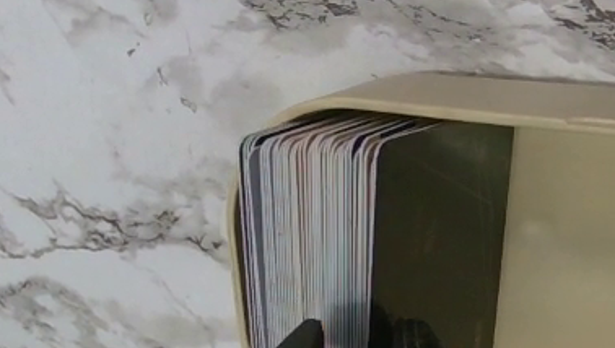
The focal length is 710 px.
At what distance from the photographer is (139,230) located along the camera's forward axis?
0.264 meters

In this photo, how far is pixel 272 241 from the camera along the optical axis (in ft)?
0.471

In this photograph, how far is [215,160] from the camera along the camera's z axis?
234 millimetres

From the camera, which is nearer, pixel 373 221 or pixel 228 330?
pixel 373 221

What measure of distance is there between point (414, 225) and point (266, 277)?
3.2 centimetres

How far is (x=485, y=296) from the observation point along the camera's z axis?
18.1cm

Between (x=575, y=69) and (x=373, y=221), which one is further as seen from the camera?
(x=575, y=69)

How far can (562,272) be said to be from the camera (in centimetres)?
17.8

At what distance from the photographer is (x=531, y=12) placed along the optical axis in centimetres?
16.7

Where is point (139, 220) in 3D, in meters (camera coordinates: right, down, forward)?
(-0.060, 0.017, 0.262)

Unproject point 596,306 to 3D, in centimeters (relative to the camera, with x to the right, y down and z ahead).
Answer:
(7.6, 3.5, 17.6)

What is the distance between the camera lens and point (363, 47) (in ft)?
0.637

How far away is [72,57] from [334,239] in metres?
0.155

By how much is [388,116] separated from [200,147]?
0.097 metres

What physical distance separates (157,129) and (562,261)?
0.455 ft

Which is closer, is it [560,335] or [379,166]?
[379,166]

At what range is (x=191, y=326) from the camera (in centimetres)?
26.5

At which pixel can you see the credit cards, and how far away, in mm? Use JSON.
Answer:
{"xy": [324, 221], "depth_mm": 136}
